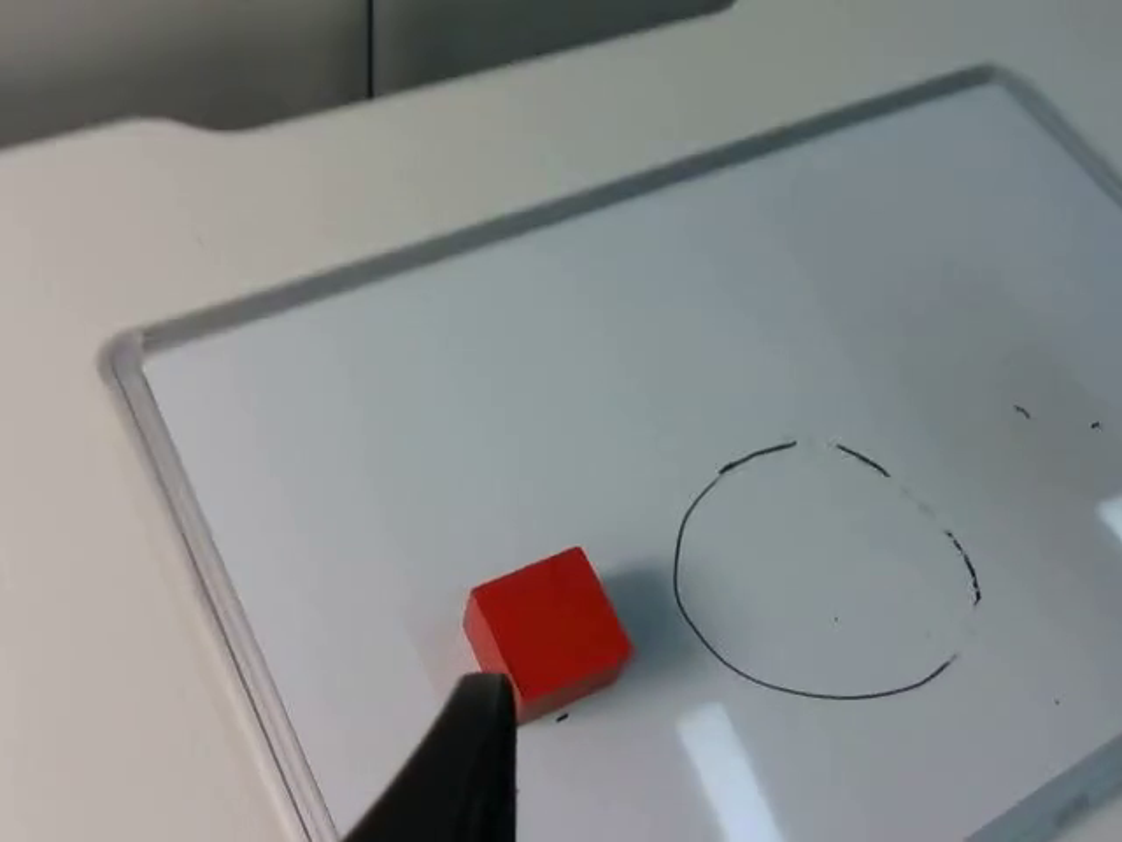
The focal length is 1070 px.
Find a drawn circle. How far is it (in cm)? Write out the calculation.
Location: (824, 583)
Edges: (710, 481), (929, 681)
Size in the image = √((929 - 710)² + (681 - 481)²) = 297 px
Physical size ≈ 12.9 cm
Depth = focal length × physical size / size in the image = 1070 × 12.9 / 297 = 46.5 cm
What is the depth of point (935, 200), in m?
0.619
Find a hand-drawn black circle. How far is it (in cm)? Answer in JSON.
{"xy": [777, 448], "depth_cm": 51.8}
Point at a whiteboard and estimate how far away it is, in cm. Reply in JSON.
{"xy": [879, 288], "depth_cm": 57.9}
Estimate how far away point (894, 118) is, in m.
0.646
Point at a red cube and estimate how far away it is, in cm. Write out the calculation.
Location: (544, 627)
Edges: (481, 665), (609, 603)
Size in the image = √((609 - 481)² + (665 - 603)²) = 142 px
Physical size ≈ 5.8 cm
Depth = focal length × physical size / size in the image = 1070 × 5.8 / 142 = 43.7 cm
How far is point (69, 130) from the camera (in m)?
0.621
